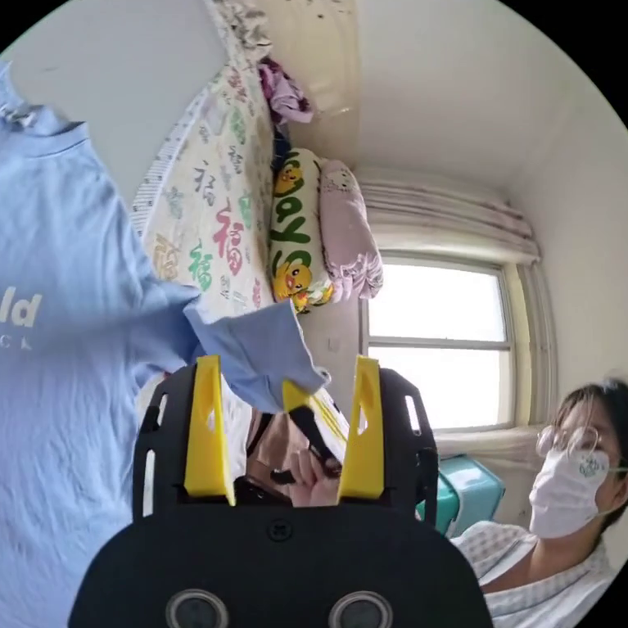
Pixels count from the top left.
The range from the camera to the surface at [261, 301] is 99 cm.
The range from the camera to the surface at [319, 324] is 165 cm.
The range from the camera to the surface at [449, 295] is 190 cm.
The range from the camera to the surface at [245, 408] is 58 cm.
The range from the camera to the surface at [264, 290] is 104 cm.
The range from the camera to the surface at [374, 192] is 177 cm.
